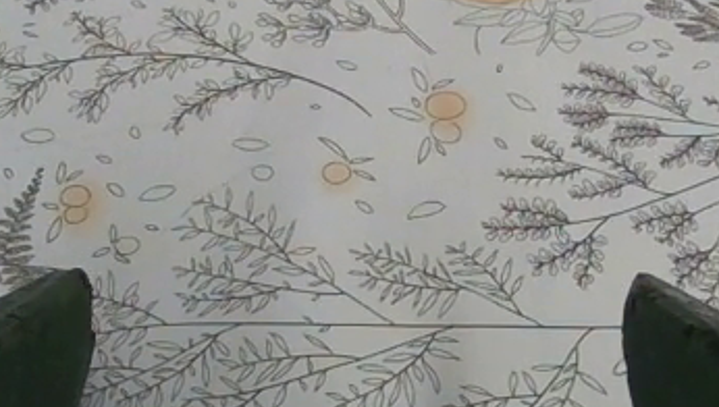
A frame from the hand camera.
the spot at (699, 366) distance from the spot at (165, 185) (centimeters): 18
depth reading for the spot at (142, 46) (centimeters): 29
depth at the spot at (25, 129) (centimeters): 28
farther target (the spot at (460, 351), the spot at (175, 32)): spot at (175, 32)
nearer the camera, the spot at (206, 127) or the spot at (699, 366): spot at (699, 366)
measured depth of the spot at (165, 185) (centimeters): 27
